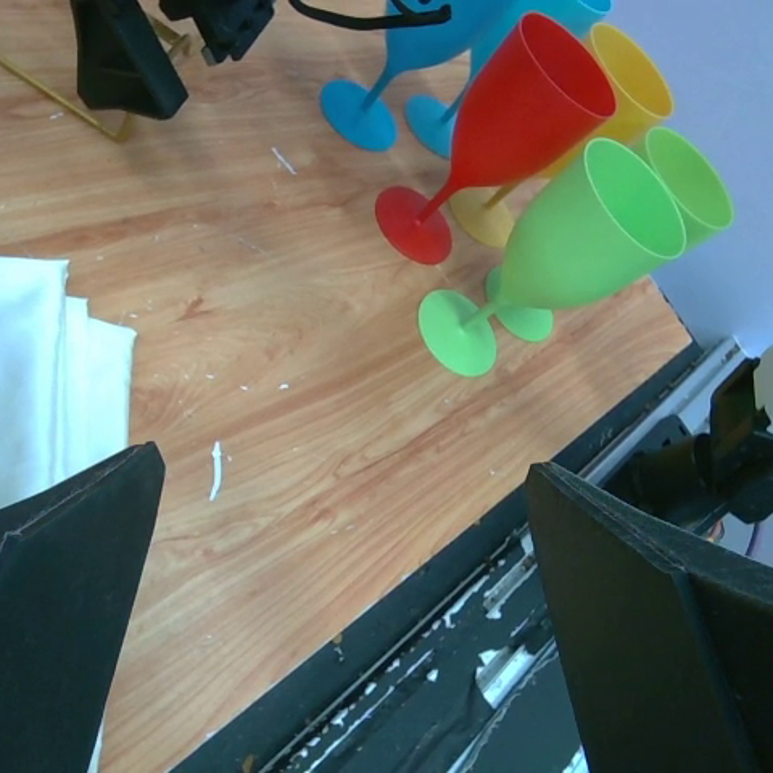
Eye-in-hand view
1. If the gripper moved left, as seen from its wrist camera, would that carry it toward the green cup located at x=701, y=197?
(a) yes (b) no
b
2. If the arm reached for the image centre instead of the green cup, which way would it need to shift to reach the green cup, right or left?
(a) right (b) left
a
